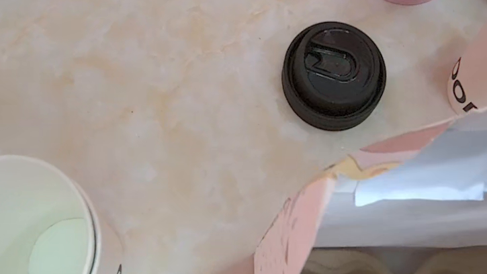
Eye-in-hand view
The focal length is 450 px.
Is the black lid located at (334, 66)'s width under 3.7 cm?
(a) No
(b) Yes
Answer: a
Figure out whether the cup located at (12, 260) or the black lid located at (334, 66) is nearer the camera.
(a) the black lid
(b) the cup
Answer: b
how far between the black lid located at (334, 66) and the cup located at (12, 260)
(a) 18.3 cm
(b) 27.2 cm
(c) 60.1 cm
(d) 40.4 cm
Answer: b
